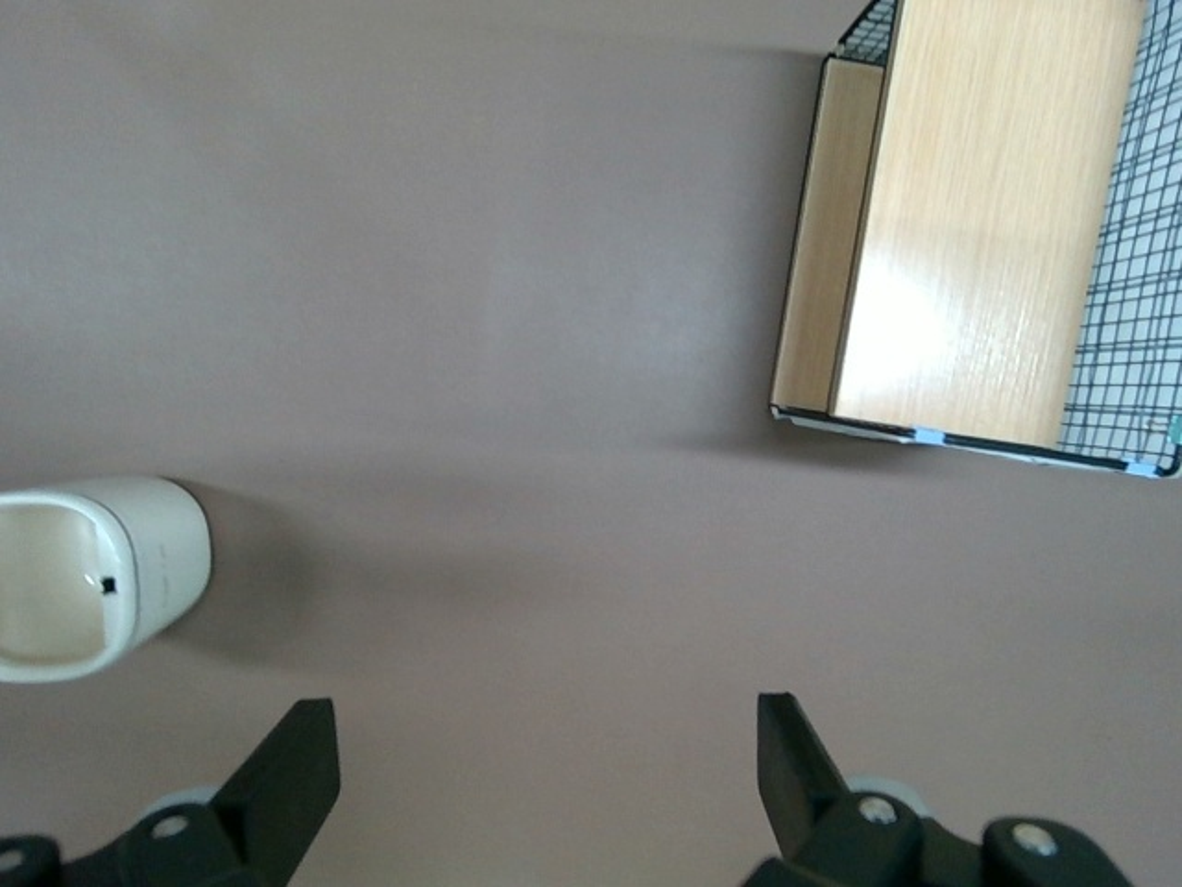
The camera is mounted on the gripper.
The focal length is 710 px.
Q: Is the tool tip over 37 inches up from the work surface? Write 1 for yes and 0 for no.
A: 0.
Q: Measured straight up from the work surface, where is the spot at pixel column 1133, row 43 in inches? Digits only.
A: 6.0
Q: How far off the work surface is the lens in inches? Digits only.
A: 24.1
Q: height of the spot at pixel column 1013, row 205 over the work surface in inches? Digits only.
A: 6.1
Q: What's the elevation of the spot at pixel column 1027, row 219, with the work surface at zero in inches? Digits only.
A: 6.1
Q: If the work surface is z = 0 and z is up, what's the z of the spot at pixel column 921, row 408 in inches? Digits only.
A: 6.1
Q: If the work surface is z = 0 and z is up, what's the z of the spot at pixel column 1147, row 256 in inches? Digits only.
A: 7.8
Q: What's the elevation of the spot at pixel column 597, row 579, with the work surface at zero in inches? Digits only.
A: 0.0
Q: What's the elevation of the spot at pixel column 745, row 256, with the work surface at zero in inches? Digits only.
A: 0.0
